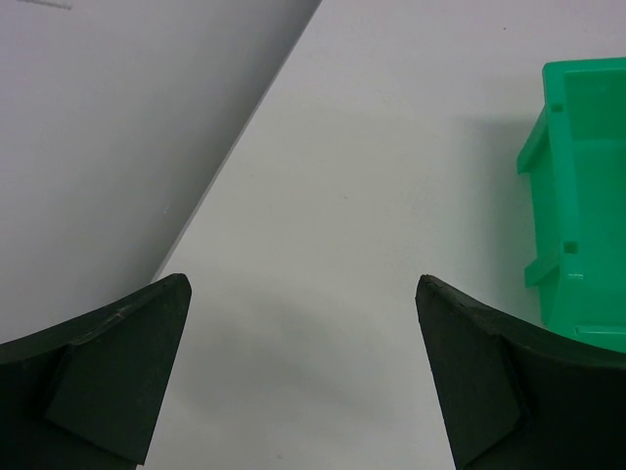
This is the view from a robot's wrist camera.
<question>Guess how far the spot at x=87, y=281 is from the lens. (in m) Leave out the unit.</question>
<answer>0.40</answer>
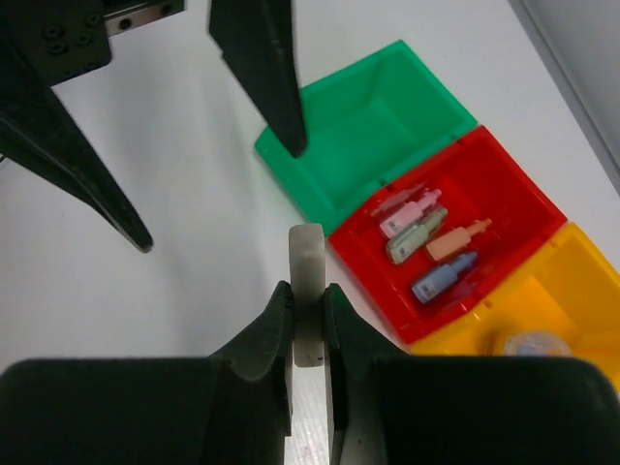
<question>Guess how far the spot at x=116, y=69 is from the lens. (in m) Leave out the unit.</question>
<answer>0.42</answer>
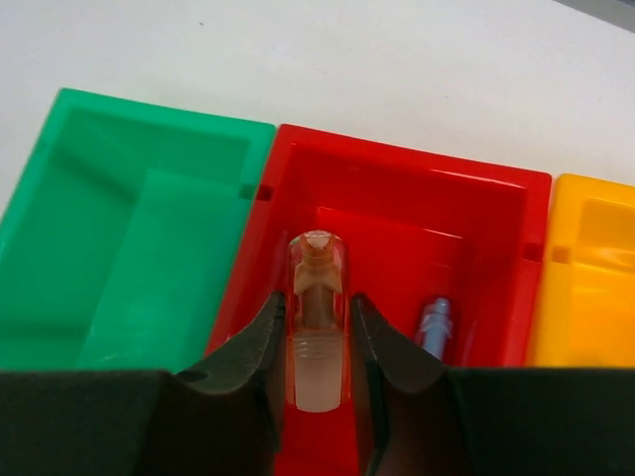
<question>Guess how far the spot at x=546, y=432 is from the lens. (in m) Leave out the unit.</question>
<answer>0.03</answer>
